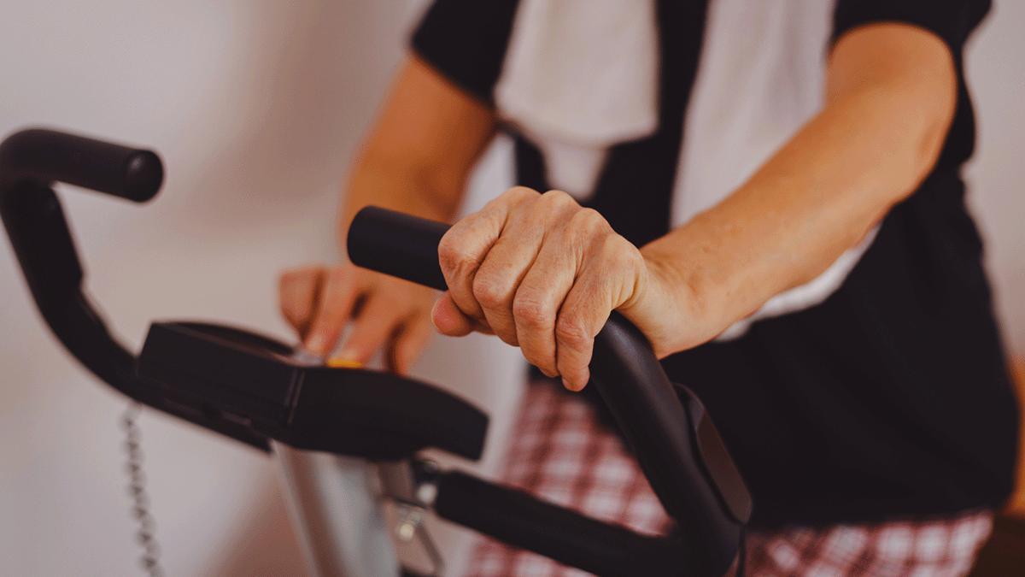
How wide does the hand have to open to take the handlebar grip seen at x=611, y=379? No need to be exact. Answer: 30 millimetres
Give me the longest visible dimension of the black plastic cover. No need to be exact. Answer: 179 millimetres
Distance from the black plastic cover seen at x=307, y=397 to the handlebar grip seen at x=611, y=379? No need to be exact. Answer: 156 millimetres
